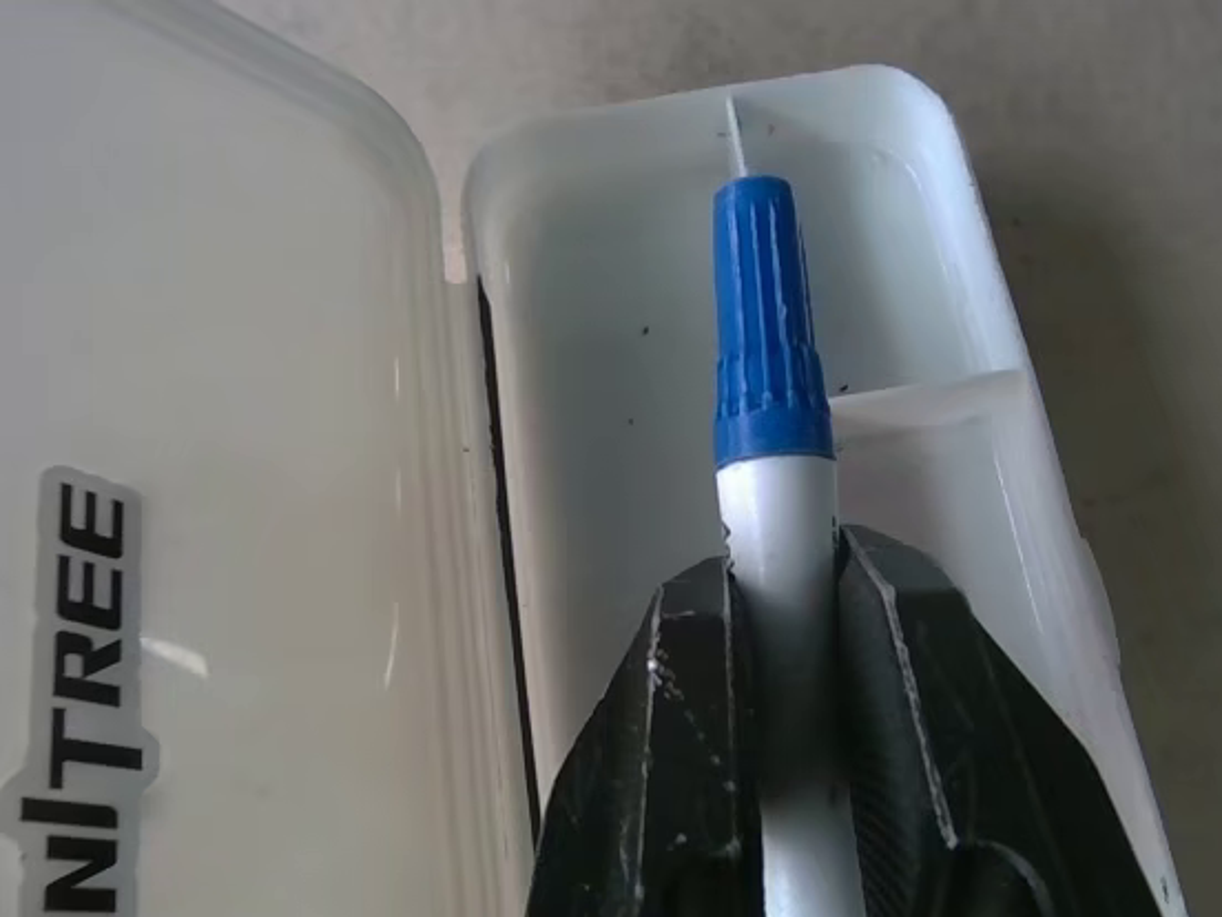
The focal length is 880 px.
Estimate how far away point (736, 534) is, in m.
0.094
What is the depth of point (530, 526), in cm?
13.8
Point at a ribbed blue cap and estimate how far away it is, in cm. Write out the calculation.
Location: (773, 333)
Edges: (715, 324), (810, 316)
Size in the image = √((810 - 715)² + (324 - 316)²) = 95 px
Physical size ≈ 1.1 cm
Distance from the camera = focal length × physical size / size in the image = 880 × 1.1 / 95 = 10.2 cm
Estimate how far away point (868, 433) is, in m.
0.138
